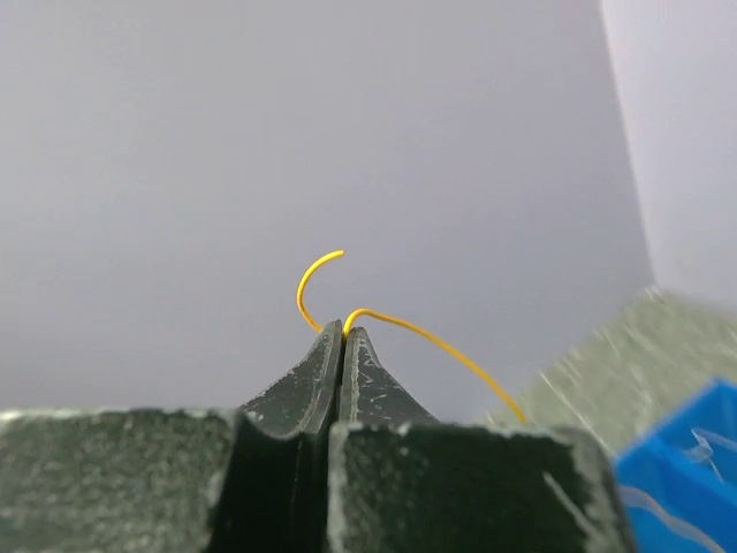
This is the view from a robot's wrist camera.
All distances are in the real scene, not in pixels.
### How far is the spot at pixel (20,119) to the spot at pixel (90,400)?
approximately 388mm

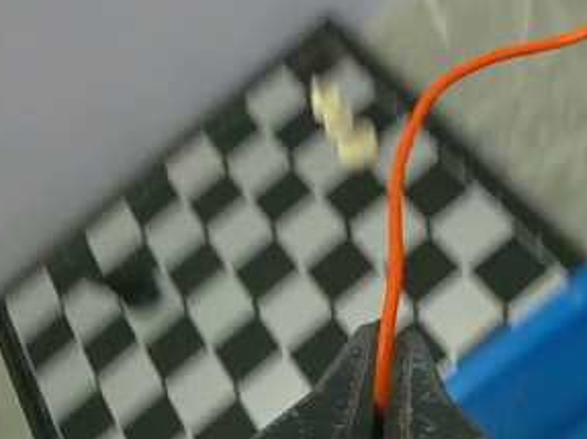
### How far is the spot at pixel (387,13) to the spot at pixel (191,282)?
approximately 236mm

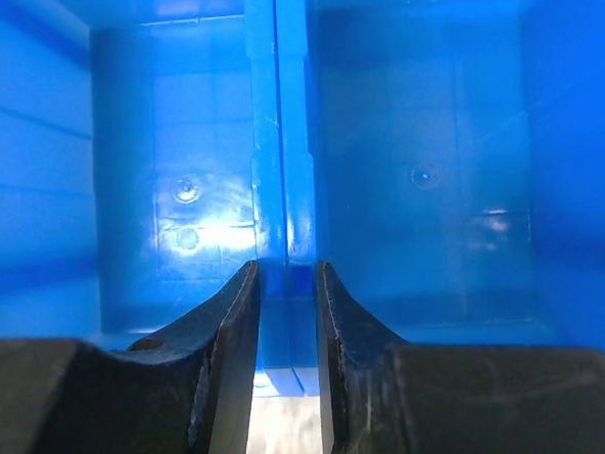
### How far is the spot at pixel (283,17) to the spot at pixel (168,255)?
approximately 154mm

